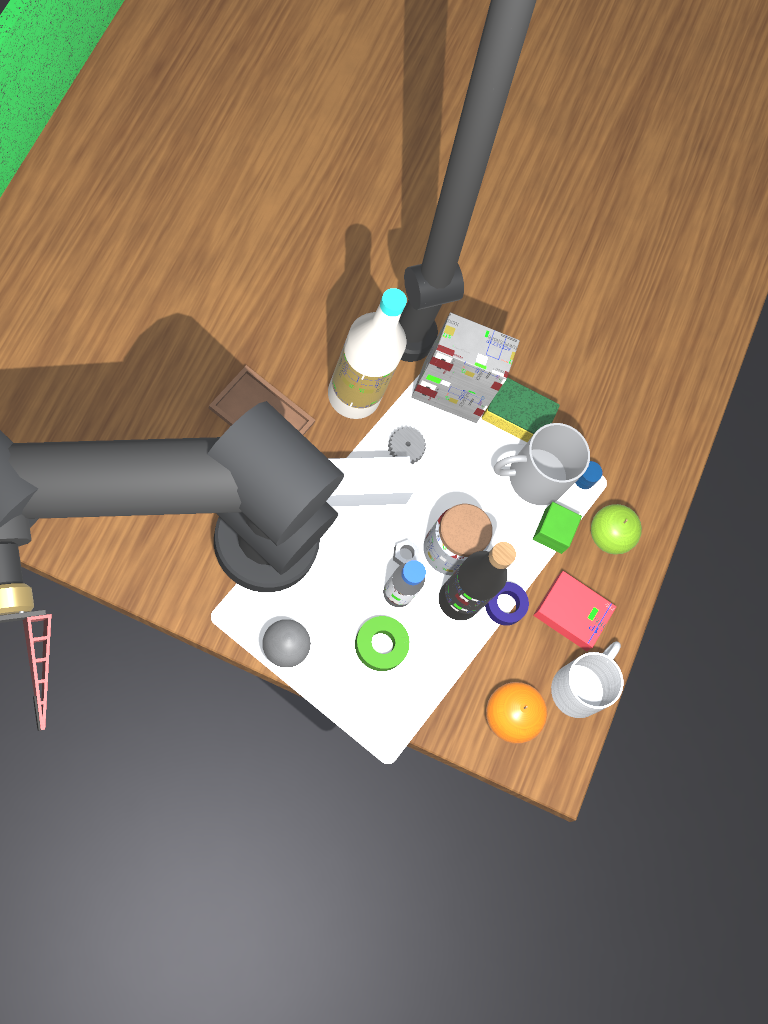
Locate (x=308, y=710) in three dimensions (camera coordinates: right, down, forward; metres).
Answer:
(-0.149, 0.391, 2.692)

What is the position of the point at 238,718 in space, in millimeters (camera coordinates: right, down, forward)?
(-283, 402, 2662)

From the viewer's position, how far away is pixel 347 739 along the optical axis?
8.822 ft

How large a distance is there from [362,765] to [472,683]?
2.917 ft

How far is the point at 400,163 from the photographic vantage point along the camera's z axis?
2072 mm

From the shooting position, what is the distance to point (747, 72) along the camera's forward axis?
224.6cm

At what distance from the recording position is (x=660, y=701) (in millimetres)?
2833

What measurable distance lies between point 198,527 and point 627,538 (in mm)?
588

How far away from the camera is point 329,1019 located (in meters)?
2.525

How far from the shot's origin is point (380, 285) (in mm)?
2003

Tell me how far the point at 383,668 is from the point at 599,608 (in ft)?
1.034

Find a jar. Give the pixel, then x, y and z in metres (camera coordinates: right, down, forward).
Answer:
(457,537), at (0.097, 0.034, 1.795)

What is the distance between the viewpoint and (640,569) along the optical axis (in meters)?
1.942

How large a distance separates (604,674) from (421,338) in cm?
53.4

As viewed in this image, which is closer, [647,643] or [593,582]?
[593,582]

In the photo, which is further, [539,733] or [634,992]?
[634,992]

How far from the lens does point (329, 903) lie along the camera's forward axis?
8.491ft

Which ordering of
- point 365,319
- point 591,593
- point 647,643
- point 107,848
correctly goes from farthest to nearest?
1. point 647,643
2. point 107,848
3. point 591,593
4. point 365,319
